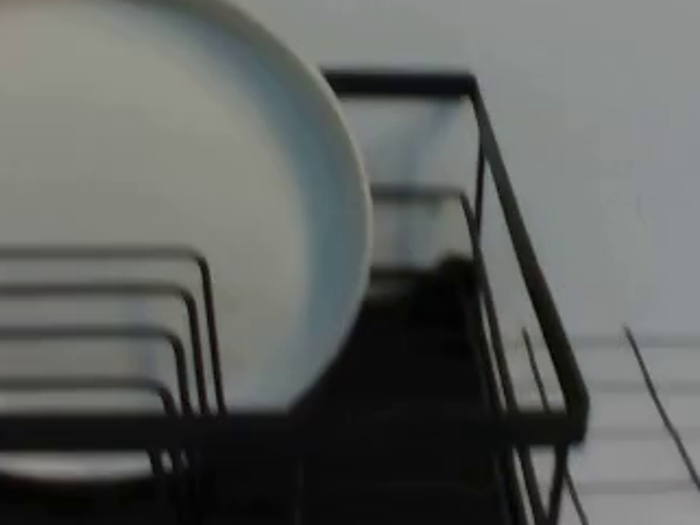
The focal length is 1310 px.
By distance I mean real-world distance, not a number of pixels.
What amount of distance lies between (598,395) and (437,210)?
0.346 ft

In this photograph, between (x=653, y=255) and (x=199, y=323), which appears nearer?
(x=199, y=323)

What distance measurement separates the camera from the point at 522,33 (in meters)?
0.534

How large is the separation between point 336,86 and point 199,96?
12.8cm

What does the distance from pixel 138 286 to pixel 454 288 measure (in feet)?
0.547

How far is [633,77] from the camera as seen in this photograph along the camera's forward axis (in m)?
0.543

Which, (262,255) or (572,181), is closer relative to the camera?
(262,255)

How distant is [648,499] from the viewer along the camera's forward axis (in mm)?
477

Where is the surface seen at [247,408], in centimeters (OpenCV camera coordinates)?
(-3.3, 4.8, 43.4)

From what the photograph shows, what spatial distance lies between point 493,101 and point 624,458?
157mm

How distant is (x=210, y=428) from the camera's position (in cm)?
28.9

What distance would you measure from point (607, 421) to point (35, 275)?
0.231 m

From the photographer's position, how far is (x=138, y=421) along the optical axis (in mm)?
290

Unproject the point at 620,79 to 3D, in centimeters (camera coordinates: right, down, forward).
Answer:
(11.3, -7.7, 54.4)

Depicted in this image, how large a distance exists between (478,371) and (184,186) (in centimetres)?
15.1

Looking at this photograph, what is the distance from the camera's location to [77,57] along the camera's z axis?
0.414 meters

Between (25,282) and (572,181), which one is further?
(572,181)

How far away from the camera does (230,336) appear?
0.439 m

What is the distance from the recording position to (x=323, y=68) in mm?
538

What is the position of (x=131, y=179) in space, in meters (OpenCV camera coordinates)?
(-0.070, -0.027, 0.429)

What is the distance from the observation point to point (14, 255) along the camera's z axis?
1.425 ft
